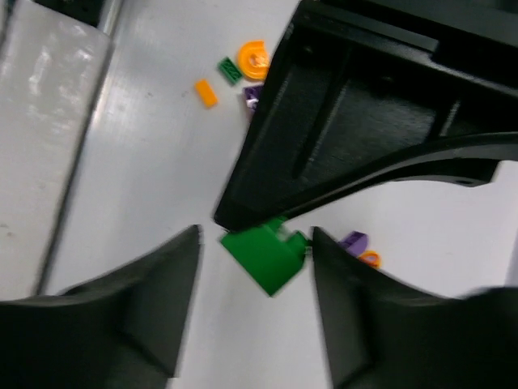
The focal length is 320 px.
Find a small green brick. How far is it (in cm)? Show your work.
Pixel: (227, 68)
Edges: (221, 60), (238, 80)
Span in pixels = √((238 - 221)² + (80 - 60)²) = 26 px
Actual span ≈ 3.1 cm
Depth = focal length × actual span / span in pixels = 320 × 3.1 / 26 = 38.2 cm
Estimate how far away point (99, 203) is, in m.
0.368
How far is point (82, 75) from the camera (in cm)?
35.2
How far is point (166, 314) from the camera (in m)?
0.100
